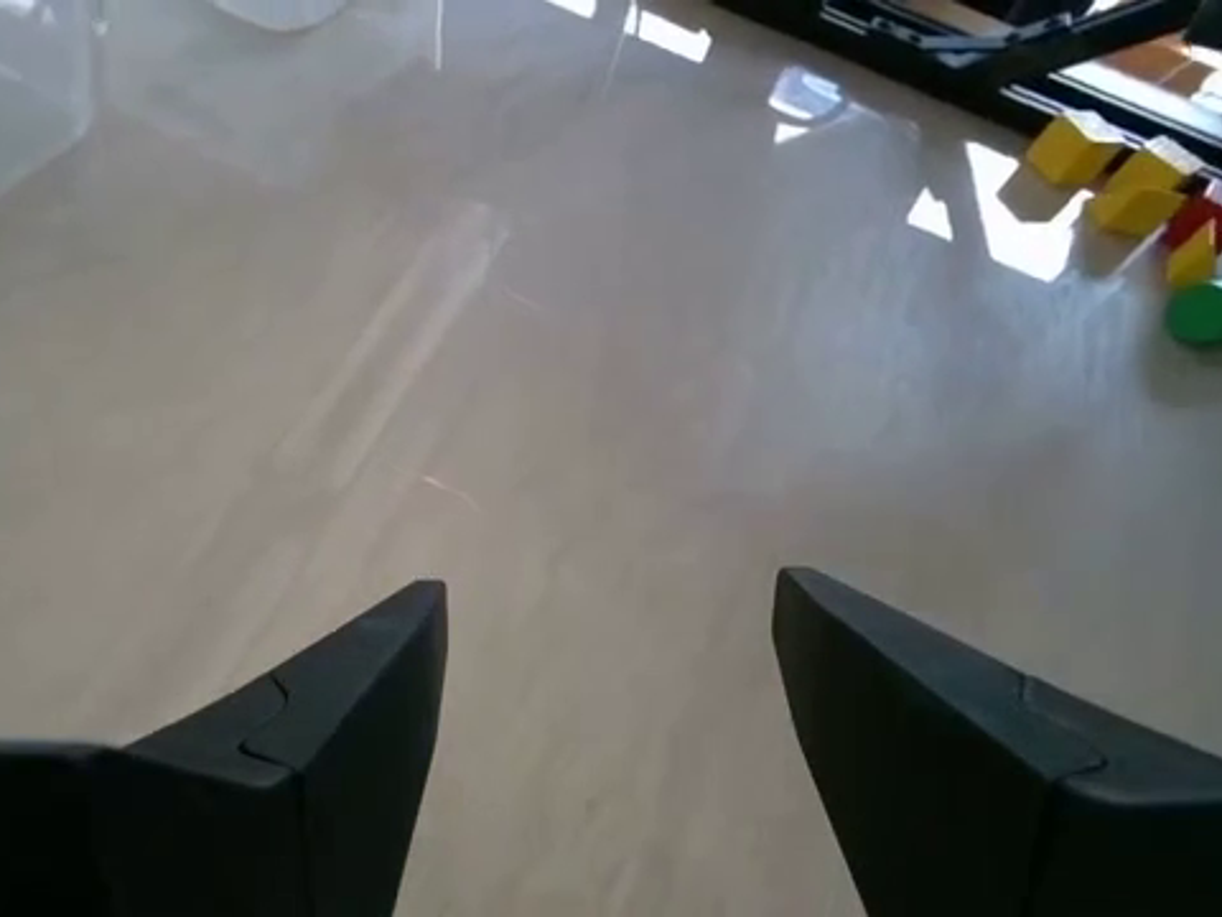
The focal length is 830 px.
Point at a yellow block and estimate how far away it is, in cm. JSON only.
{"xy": [1073, 151], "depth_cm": 48.2}
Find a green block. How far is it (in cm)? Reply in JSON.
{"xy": [1220, 309], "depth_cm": 41.5}
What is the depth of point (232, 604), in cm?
23.6
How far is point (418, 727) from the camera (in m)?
0.089
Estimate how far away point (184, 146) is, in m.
0.341
